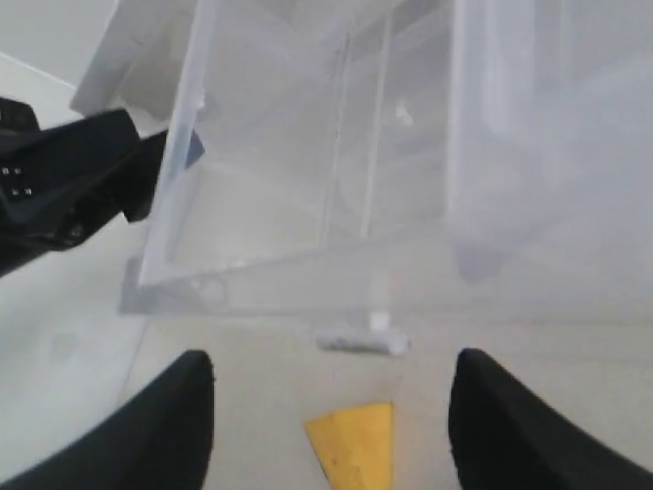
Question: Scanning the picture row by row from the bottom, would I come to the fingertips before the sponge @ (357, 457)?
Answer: no

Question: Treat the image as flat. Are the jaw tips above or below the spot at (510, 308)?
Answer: below

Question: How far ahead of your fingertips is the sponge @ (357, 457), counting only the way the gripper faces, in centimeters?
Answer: 15.2

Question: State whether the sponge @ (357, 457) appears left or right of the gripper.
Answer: right

